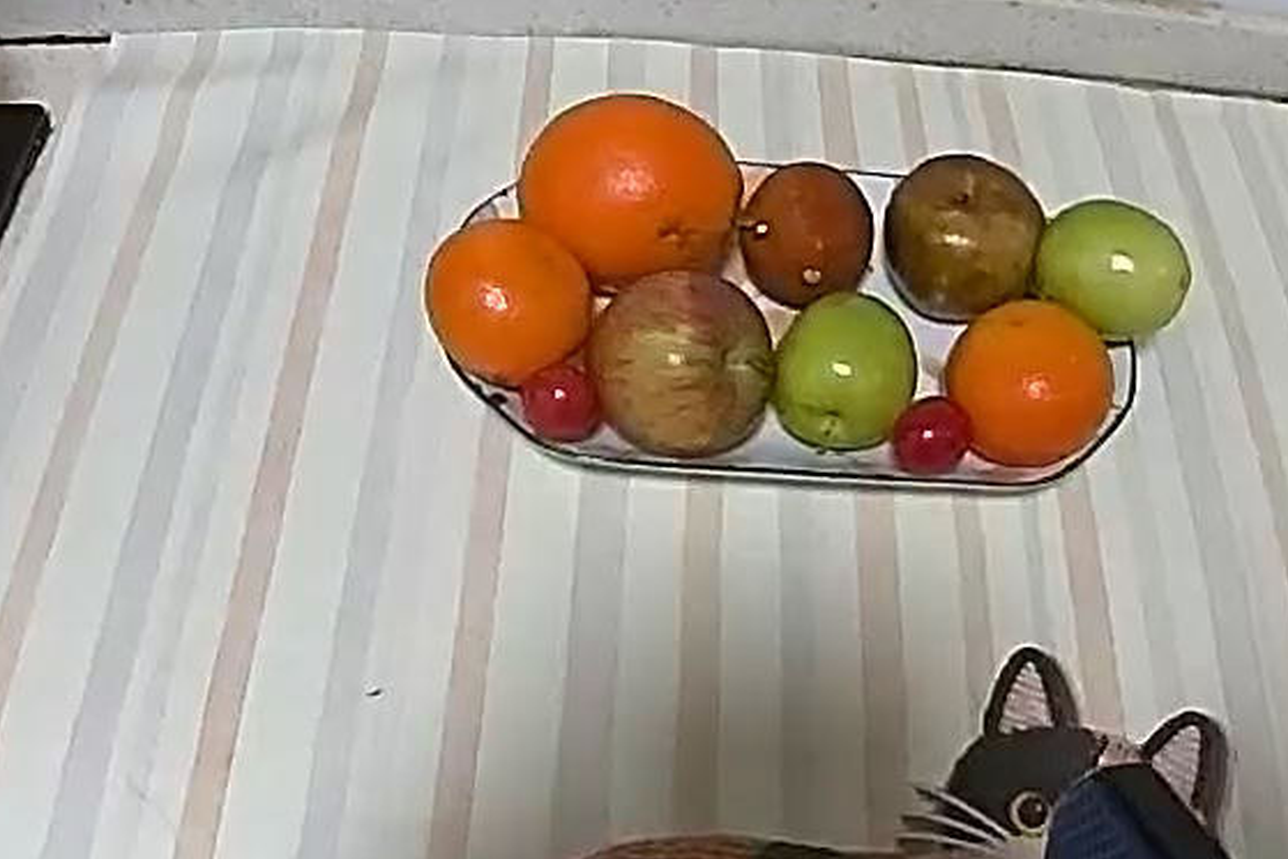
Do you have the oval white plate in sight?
yes

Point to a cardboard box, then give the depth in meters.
no cardboard box in this image

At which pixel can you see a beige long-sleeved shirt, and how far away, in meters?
not in frame

